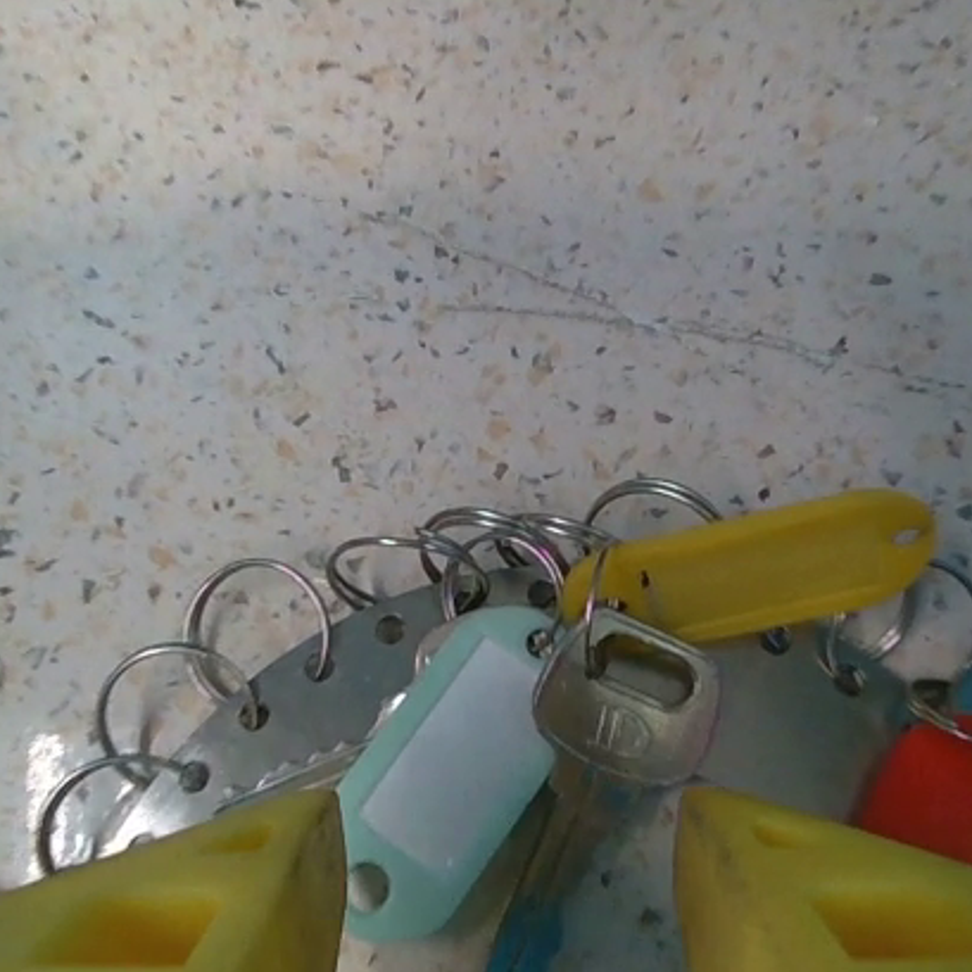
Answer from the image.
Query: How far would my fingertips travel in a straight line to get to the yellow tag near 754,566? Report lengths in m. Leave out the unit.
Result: 0.049
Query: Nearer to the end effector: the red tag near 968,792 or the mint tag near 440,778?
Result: mint tag
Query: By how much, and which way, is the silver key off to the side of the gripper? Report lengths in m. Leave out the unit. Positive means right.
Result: 0.016
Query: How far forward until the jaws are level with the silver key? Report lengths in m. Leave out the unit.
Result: 0.031
